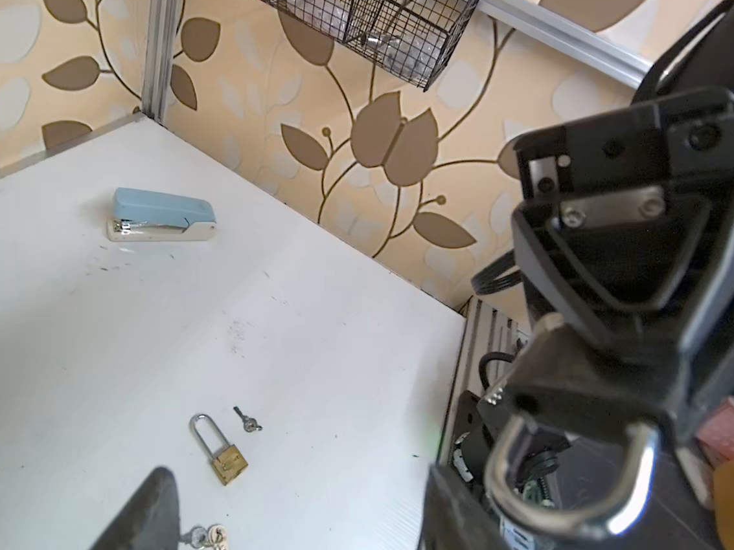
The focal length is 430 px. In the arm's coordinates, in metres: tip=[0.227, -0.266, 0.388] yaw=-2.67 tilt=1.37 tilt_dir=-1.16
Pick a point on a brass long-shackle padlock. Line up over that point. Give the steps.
Brass long-shackle padlock: at (228, 459)
Going straight down, the gripper lands: below the picture
Error right in the picture ~ 0.032 m
Error up in the picture ~ 0.182 m
Picture right, in the arm's axes = (cos(yaw), sin(yaw)) = (cos(-2.67), sin(-2.67)) = (-0.891, -0.454)
Picture up, in the arm's axes = (-sin(yaw), cos(yaw)) = (0.454, -0.891)
Move = error right * picture right + error up * picture up = 0.032 * (-0.891, -0.454) + 0.182 * (0.454, -0.891) = (0.054, -0.177) m
Target = tip + move = (0.227, -0.266) + (0.054, -0.177) = (0.281, -0.443) m
Distance to move = sqrt(0.054**2 + (-0.177)**2) = 0.185 m
Lined up to begin with (within 0.02 m)? 0.185 >= 0.02, so no
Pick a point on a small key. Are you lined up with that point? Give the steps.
Small key: at (247, 422)
Going straight down, the gripper lands: below the picture
Error right in the picture ~ 0.050 m
Error up in the picture ~ 0.228 m
Picture right, in the arm's axes = (cos(yaw), sin(yaw)) = (cos(-2.67), sin(-2.67)) = (-0.891, -0.454)
Picture up, in the arm's axes = (-sin(yaw), cos(yaw)) = (0.454, -0.891)
Move = error right * picture right + error up * picture up = 0.050 * (-0.891, -0.454) + 0.228 * (0.454, -0.891) = (0.059, -0.226) m
Target = tip + move = (0.227, -0.266) + (0.059, -0.226) = (0.286, -0.492) m
Distance to move = sqrt(0.059**2 + (-0.226)**2) = 0.234 m
Lined up (within 0.02 m)? 0.234 >= 0.02, so no
